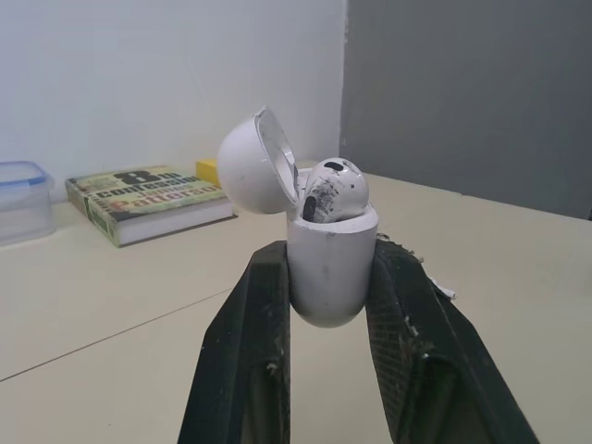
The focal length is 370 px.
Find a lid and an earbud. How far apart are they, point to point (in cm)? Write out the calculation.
Lid: at (257, 173), depth ≈ 7.1 cm
Earbud: at (336, 193), depth ≈ 7.5 cm
Gap across the image ≈ 1.6 cm
Depth gap = 7.5 − 7.1 = 0.4 cm
Straight-line distance = √(gap across the image² + depth gap²) = √(1.6² + 0.4²) = 1.6 cm
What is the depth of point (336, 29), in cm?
86.5
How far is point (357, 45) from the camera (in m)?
0.847
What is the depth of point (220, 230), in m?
0.466
